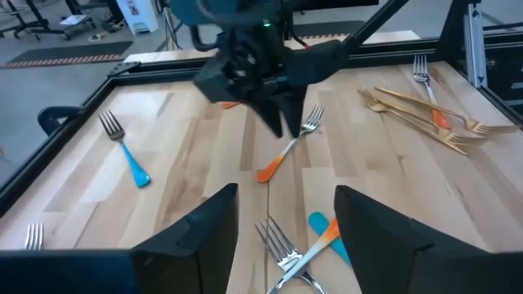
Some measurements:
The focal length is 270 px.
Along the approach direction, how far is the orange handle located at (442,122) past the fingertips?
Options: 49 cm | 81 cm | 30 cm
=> 30 cm
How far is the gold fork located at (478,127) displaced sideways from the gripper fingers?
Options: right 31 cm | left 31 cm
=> right 31 cm
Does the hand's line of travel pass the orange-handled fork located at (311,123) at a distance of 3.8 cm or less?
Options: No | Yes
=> No
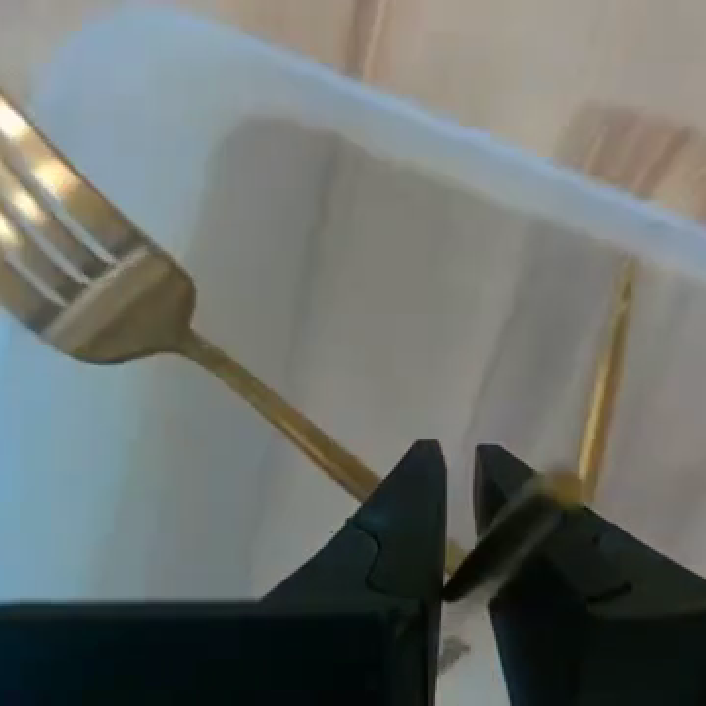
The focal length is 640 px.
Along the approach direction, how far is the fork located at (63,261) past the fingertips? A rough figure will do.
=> 1 cm
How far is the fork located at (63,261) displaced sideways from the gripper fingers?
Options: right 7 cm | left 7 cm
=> left 7 cm
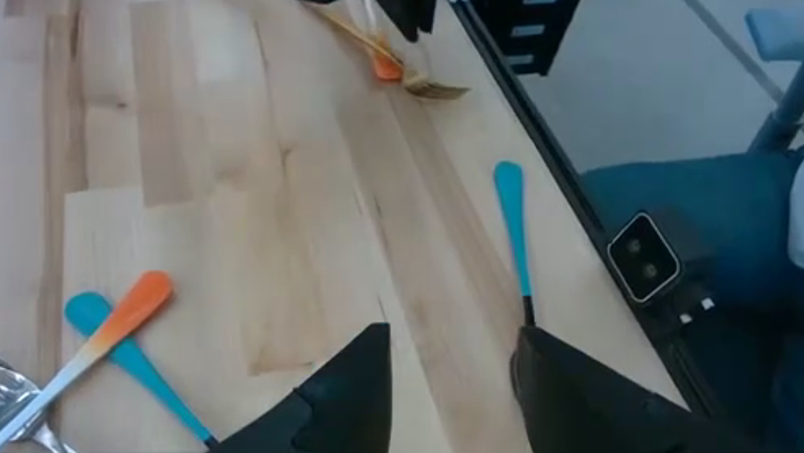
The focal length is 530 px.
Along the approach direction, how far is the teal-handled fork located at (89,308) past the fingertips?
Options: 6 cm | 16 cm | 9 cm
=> 16 cm
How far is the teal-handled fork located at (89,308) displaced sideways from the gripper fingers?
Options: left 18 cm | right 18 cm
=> left 18 cm
